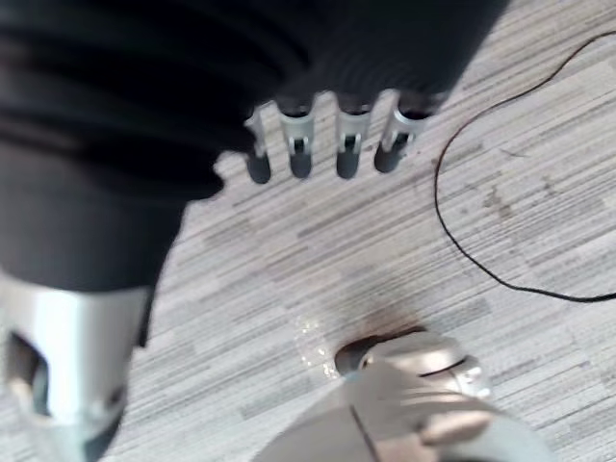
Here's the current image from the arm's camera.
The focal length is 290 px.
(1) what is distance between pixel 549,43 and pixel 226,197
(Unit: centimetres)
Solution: 80.0
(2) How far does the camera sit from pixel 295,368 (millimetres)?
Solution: 603
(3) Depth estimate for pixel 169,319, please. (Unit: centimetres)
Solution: 67.8
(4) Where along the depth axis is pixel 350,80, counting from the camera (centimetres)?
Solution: 6.4
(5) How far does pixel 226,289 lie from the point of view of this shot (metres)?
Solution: 0.666
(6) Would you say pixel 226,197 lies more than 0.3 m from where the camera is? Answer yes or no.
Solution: Yes
